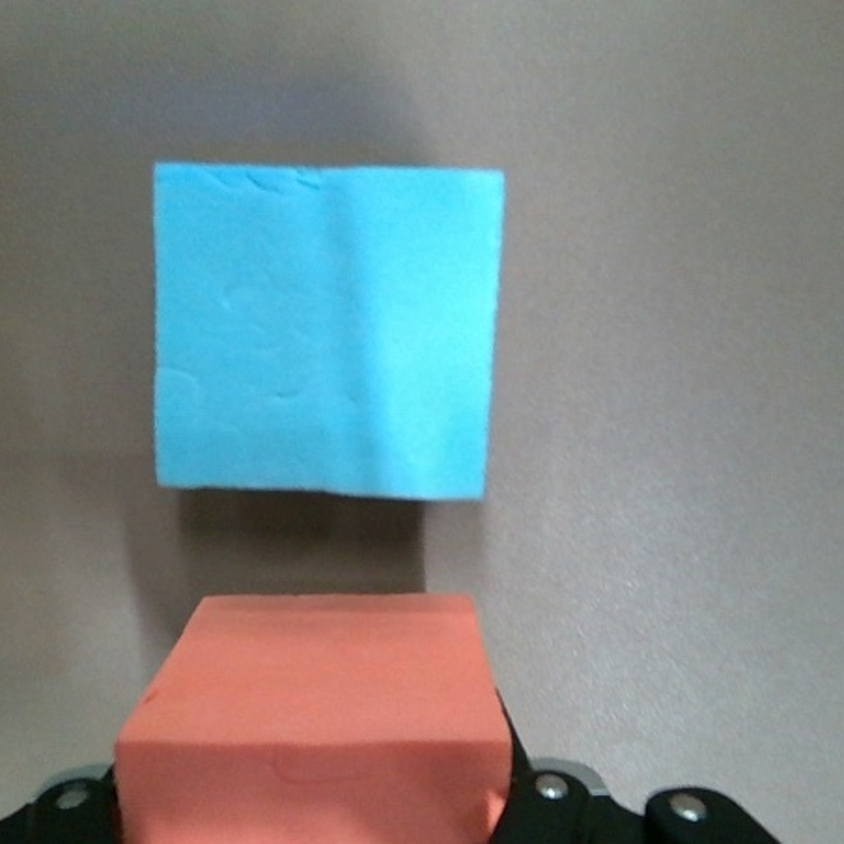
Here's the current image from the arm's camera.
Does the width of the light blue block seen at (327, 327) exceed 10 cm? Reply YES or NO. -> NO
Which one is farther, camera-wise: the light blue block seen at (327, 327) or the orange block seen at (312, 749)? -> the light blue block
